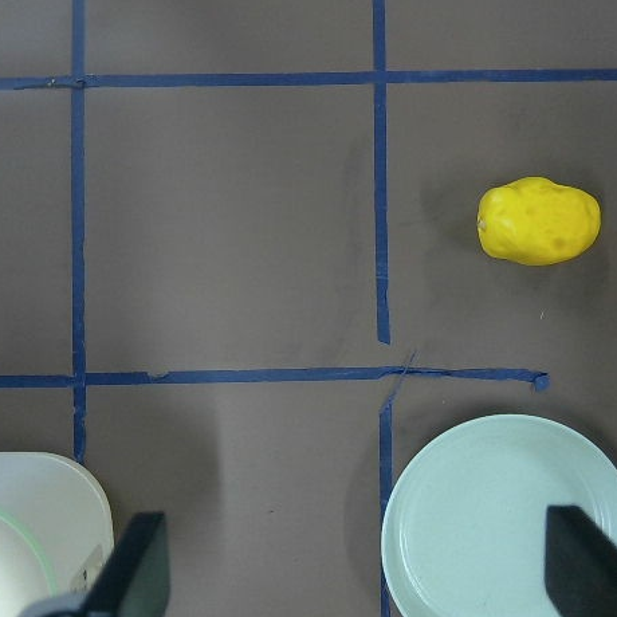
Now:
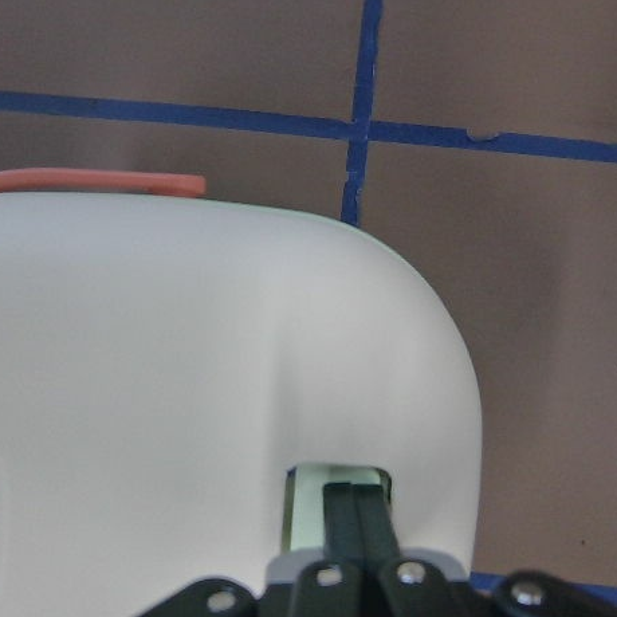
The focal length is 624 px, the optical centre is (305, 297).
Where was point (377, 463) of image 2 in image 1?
out of view
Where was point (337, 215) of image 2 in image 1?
[70, 438]
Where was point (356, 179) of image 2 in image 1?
[80, 411]
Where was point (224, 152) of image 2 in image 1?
out of view
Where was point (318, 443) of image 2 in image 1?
out of view
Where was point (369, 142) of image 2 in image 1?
[86, 387]
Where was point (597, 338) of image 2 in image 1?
[251, 496]
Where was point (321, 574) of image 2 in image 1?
on the gripper
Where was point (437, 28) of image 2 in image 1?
[120, 312]
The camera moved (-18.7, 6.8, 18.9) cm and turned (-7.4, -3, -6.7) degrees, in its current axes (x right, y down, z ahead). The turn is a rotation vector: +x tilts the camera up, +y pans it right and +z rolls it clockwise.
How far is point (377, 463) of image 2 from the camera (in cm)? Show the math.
In image 1: out of view, so can't triangulate
Depth by eye ≈ 16.8 cm
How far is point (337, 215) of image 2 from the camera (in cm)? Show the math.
In image 1: (70, 438)
Lens distortion: small
Corrected for the turn = (70, 438) rotated by (7.4, 3, 6.7) degrees = (101, 328)
Shift in x = 101 - 337 = -236 px
Pixels from centre = 101 - 305 = -204 px
Depth = (focal length * move right - pixels from centre * move ahead) / shift = (624 * (-18.7) - (-204) * 18.9) / (-236) = (-11668.8 - (-3855.6)) / (-236) = -7813.2 / (-236) = 33.1 cm
